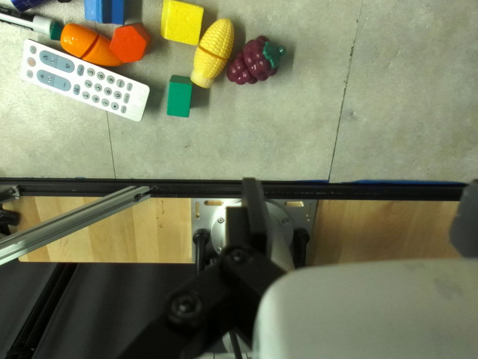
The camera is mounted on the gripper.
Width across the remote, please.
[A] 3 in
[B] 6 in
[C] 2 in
C

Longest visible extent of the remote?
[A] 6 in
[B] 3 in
A

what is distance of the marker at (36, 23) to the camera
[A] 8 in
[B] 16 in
B

